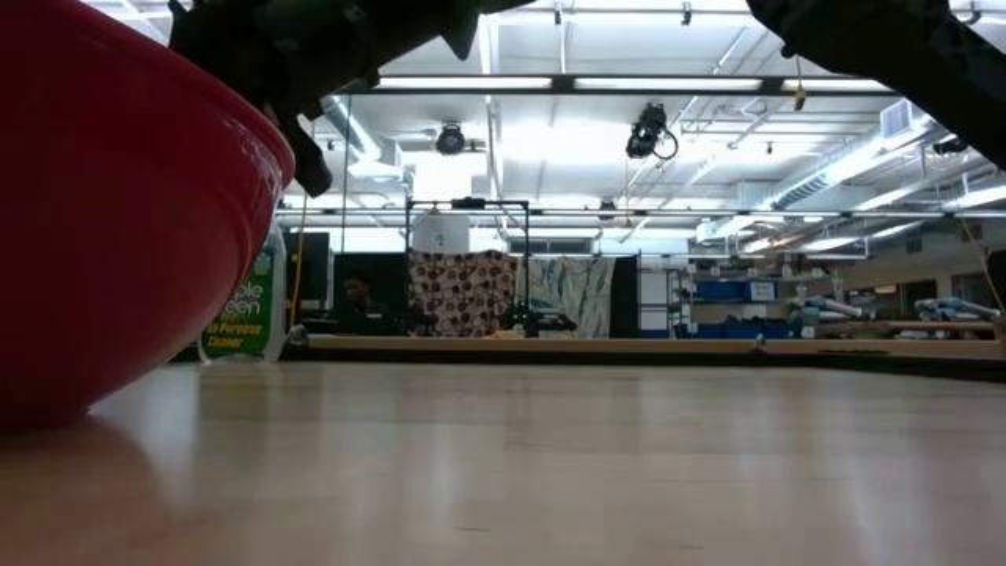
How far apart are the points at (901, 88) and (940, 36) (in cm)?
3.9
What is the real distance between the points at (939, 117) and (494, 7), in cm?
33.1
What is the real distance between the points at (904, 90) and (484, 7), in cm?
30.8
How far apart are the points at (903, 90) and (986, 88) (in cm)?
4.6
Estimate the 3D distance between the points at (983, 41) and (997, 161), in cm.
8.8
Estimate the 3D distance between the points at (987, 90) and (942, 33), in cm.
4.8
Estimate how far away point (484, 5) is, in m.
0.36
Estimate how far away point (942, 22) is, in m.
0.34
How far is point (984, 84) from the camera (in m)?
0.34
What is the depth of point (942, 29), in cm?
33.9
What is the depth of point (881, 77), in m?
0.37
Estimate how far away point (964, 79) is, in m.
0.34
